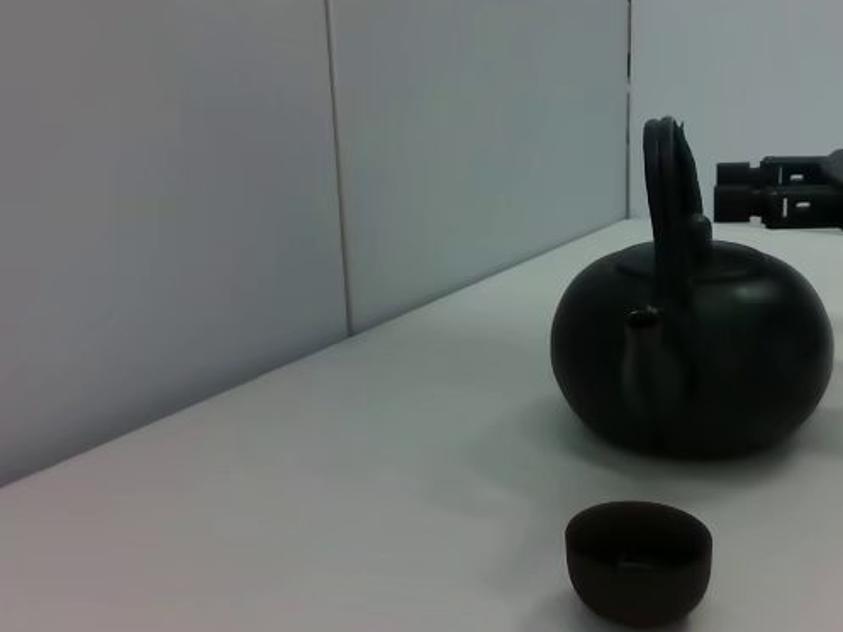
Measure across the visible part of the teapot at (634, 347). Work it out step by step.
True size ≈ 11.5 cm
Endpoints: (568, 402), (755, 249)
Size in the image = √((755 − 568)² + (402 − 249)²) = 242 px
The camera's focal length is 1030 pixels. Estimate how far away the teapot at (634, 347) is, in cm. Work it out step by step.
Depth = focal length × true size / size in the image = 1030 × 11.5 / 242 = 48.9 cm
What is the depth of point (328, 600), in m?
0.386
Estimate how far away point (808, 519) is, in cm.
42.8
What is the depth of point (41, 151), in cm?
49.4
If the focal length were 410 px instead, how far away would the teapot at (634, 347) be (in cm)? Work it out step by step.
Depth = focal length × true size / size in the image = 410 × 11.5 / 242 = 19.5 cm
